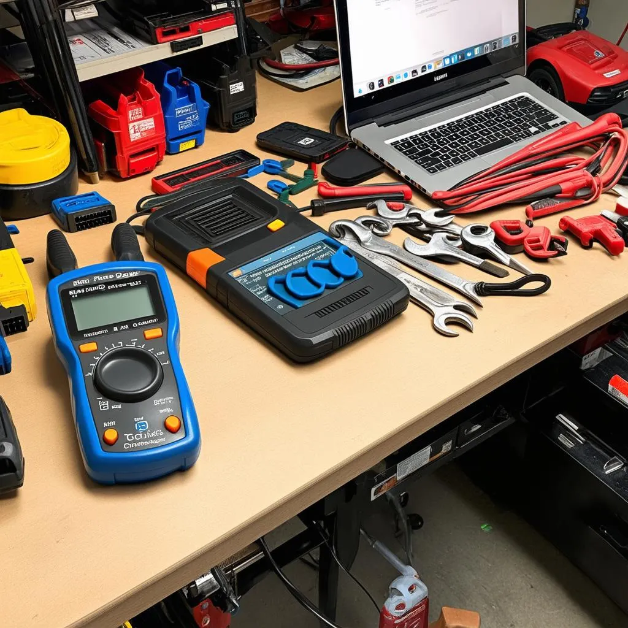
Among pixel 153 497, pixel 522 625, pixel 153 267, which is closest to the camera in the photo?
pixel 153 497

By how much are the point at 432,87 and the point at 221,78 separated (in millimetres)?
344

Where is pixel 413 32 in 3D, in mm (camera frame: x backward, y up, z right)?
(-1118, 441, 156)

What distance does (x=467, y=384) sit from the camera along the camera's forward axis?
0.74m

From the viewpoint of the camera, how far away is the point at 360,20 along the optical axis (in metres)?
1.05

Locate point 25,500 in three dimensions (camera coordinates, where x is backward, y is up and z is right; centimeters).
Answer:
(-61, -16, -25)

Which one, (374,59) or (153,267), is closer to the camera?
(153,267)

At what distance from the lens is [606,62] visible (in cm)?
124

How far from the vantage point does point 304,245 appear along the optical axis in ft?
2.76

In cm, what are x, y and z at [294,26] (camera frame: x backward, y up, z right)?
(-150, 61, -4)

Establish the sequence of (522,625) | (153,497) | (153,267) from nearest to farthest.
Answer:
(153,497) < (153,267) < (522,625)

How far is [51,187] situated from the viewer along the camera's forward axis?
0.95 meters

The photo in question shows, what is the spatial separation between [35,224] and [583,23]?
1.39 meters

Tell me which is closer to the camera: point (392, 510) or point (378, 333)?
point (378, 333)

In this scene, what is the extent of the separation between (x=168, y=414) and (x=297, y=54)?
38.6 inches

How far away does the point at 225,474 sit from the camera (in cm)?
64

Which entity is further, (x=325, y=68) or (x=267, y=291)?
(x=325, y=68)

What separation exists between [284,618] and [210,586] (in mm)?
393

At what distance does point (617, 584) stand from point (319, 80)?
1036 millimetres

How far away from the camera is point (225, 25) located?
1.10 m

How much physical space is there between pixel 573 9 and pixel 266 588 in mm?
1552

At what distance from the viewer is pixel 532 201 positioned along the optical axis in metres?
1.01

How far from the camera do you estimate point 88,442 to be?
1.99ft
